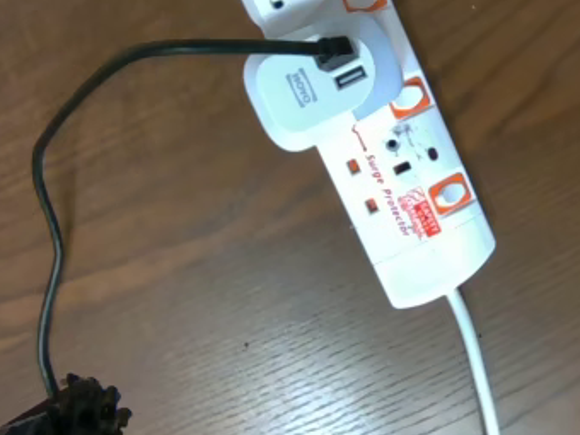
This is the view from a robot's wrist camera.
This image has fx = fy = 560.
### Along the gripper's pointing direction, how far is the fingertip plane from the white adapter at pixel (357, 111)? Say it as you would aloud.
seventeen centimetres

